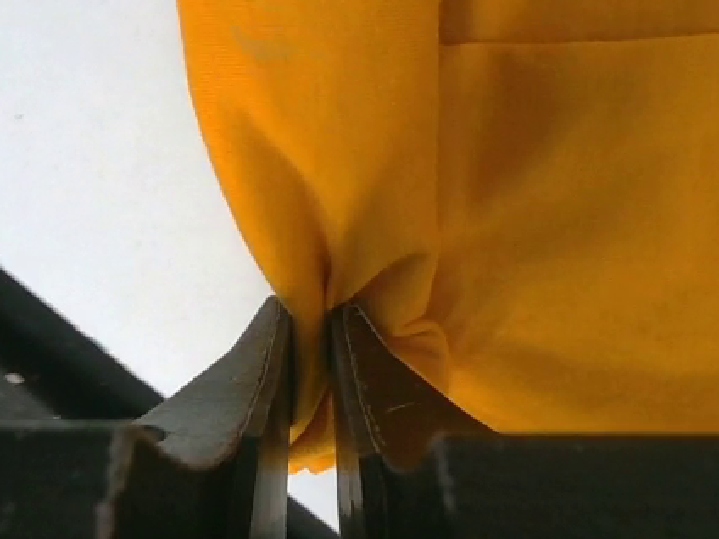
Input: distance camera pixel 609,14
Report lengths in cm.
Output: Its depth is about 11.9 cm.
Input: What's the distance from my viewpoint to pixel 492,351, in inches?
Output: 6.0 in from the camera.
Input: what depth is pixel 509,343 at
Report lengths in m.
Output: Its depth is about 0.149 m.
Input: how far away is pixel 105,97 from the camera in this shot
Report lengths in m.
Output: Pixel 105,97 sits about 0.173 m away.
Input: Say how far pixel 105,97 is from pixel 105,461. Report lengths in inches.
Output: It comes to 6.3 in.
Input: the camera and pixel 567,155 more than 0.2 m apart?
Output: no
